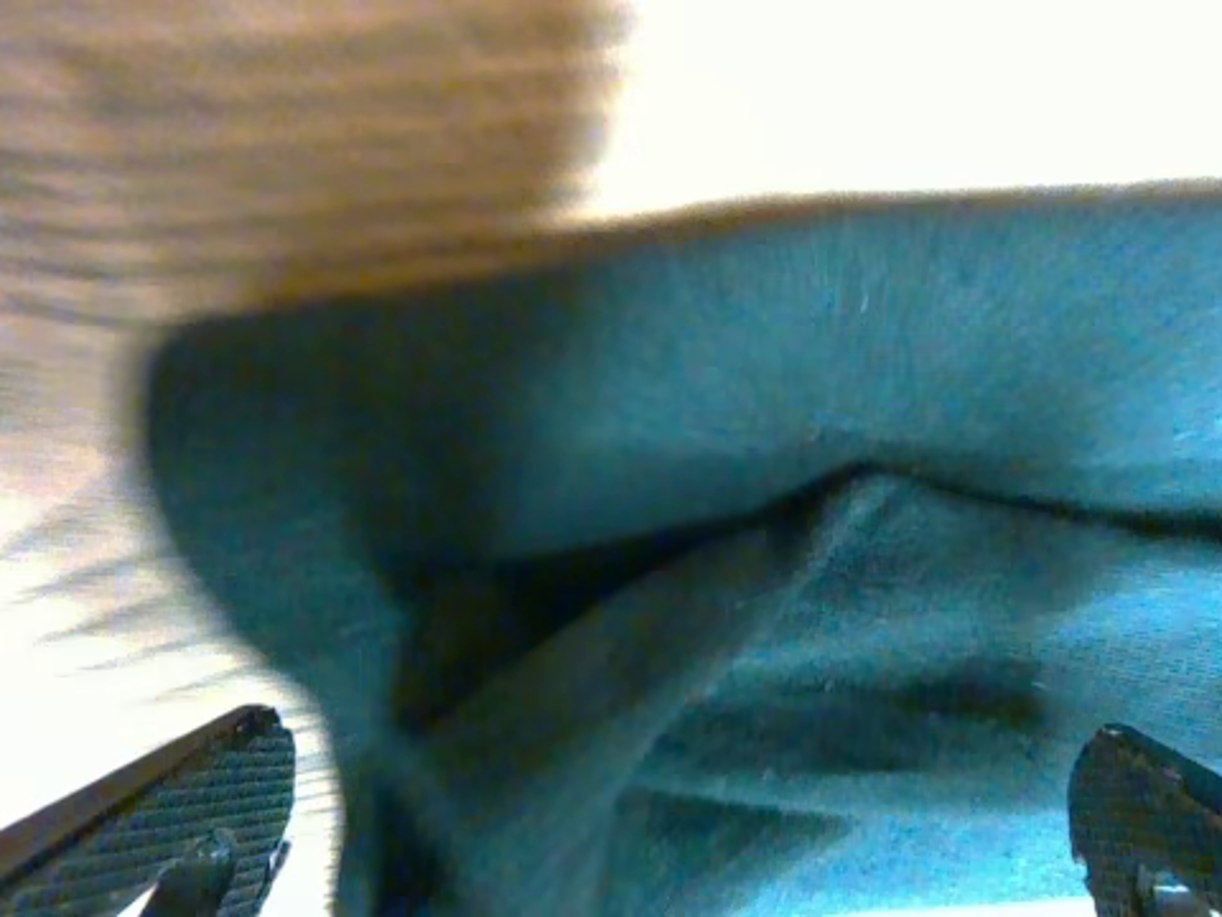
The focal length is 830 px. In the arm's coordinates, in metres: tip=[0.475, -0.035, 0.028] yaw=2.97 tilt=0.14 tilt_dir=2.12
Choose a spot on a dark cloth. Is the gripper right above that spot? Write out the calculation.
Dark cloth: at (716, 531)
Spot straight below the gripper: (661, 574)
Gap right in the picture ≈ 0.008 m
Gap up in the picture ≈ 0.005 m
Picture right, in the arm's axes = (cos(yaw), sin(yaw)) = (cos(2.97), sin(2.97)) = (-0.985, 0.171)
Picture up, in the arm's axes = (-sin(yaw), cos(yaw)) = (-0.171, -0.985)
Move = gap right * picture right + gap up * picture up = 0.008 * (-0.985, 0.171) + 0.005 * (-0.171, -0.985) = (-0.009, -0.004) m
Goal = tip + move = (0.475, -0.035) + (-0.009, -0.004) = (0.466, -0.039) m
Length of the move = sqrt((-0.009)^2 + (-0.004)^2) = 0.010 m
Lined up (within 0.02 m)? 0.010 < 0.02, so yes
